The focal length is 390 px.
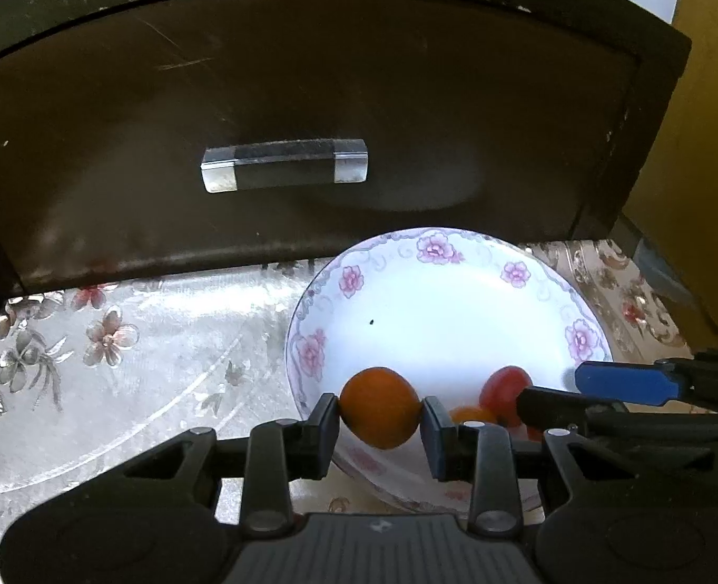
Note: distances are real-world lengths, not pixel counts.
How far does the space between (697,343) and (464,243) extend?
0.663 metres

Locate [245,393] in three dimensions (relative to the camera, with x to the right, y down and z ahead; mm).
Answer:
(-64, 56, 209)

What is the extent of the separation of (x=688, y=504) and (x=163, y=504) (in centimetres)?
10.0

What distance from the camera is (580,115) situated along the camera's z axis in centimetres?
21.3

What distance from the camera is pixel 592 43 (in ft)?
0.569

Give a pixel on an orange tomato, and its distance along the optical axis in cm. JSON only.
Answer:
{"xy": [380, 415], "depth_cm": 13.1}

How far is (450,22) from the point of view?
167 millimetres

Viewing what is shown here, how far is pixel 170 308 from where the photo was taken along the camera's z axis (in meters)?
0.238

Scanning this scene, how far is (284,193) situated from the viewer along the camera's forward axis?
0.232m

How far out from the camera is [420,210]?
25.8cm

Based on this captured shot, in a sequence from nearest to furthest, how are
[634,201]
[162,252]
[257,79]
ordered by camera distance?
[257,79]
[162,252]
[634,201]

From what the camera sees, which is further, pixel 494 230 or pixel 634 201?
pixel 634 201

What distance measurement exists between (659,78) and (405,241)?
0.229 meters

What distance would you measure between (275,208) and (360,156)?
0.219 feet

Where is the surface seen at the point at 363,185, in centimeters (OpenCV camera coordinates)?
(0.2, -6.6, 23.7)

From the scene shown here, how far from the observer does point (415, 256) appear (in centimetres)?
25.6

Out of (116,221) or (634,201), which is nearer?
(116,221)

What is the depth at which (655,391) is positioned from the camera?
5.21 inches
